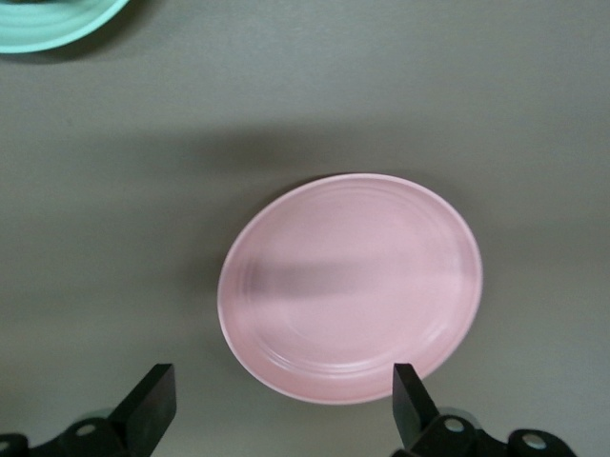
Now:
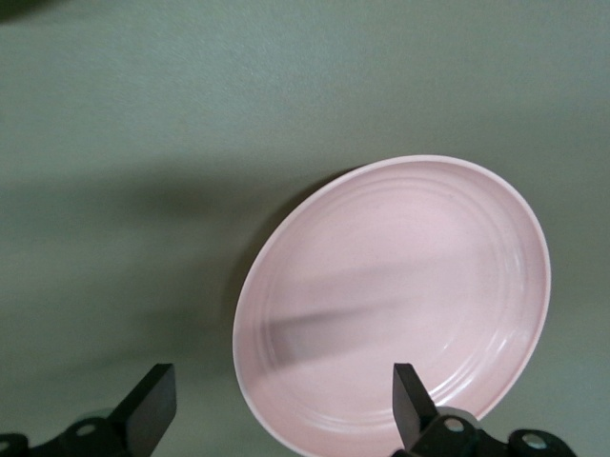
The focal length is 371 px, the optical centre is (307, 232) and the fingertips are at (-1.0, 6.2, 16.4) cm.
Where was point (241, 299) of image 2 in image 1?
[236, 243]
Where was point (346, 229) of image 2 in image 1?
[328, 213]
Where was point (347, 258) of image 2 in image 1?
[326, 233]
